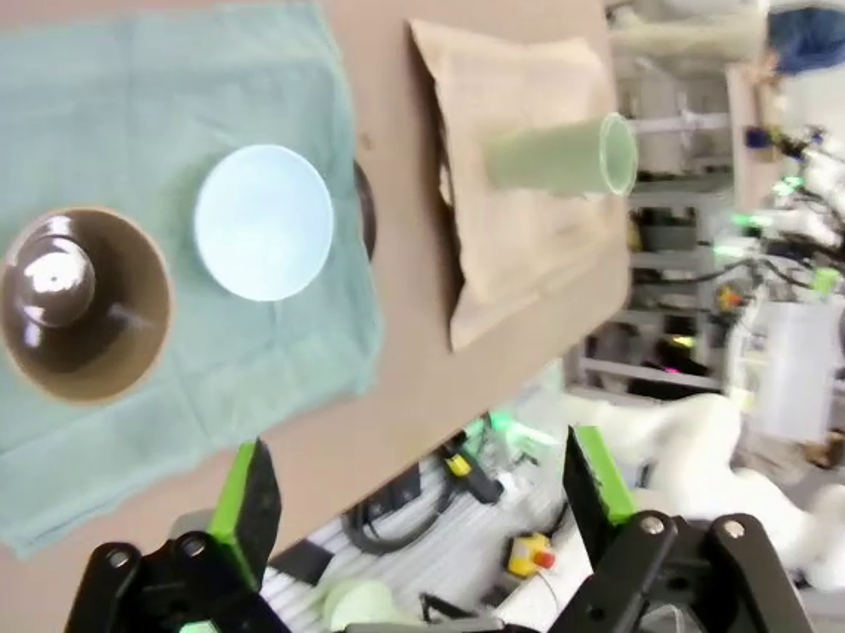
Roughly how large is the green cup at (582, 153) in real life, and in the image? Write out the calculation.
True size: about 17.8 cm
Opposite edges: (486, 153), (637, 153)
Size in the image = 637 - 486 = 151 px
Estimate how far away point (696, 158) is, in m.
4.134
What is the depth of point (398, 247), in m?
0.551
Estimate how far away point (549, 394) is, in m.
1.004
